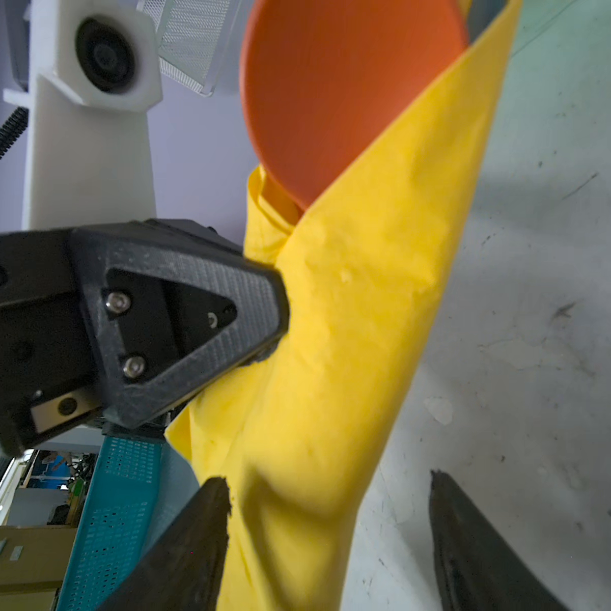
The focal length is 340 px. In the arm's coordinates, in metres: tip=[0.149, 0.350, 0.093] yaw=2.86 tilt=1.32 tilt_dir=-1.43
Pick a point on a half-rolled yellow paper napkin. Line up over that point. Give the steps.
Half-rolled yellow paper napkin: pixel (286, 427)
Where the gripper would land: (320, 492)
Offset right in the image ≈ 0.017 m, ignoring height (the point only appears left of the landing spot because of the viewpoint)
Offset up in the image ≈ 0.009 m
Image right, in the arm's axes = (cos(yaw), sin(yaw)) = (cos(2.86), sin(2.86)) = (-0.961, 0.278)
Image up, in the arm's axes = (-sin(yaw), cos(yaw)) = (-0.278, -0.961)
Move = offset right × image right + offset up × image up = 0.017 × (-0.961, 0.278) + 0.009 × (-0.278, -0.961) = (-0.019, -0.004) m
New position = tip + move = (0.149, 0.350) + (-0.019, -0.004) = (0.130, 0.346) m
Distance to move = √((-0.019)² + (-0.004)²) = 0.019 m
Lined up already (within 0.02 m)? 0.019 < 0.02, so yes
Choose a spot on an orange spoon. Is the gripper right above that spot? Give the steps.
Orange spoon: pixel (337, 62)
Where the gripper would land: (320, 492)
Offset right in the image ≈ 0.069 m
Offset up in the image ≈ 0.052 m
Image right, in the arm's axes = (cos(yaw), sin(yaw)) = (cos(2.86), sin(2.86)) = (-0.961, 0.278)
Image up, in the arm's axes = (-sin(yaw), cos(yaw)) = (-0.278, -0.961)
Move = offset right × image right + offset up × image up = 0.069 × (-0.961, 0.278) + 0.052 × (-0.278, -0.961) = (-0.081, -0.031) m
New position = tip + move = (0.149, 0.350) + (-0.081, -0.031) = (0.068, 0.319) m
Distance to move = √((-0.081)² + (-0.031)²) = 0.087 m
Lined up (within 0.02 m)? 0.087 ≥ 0.02, so no
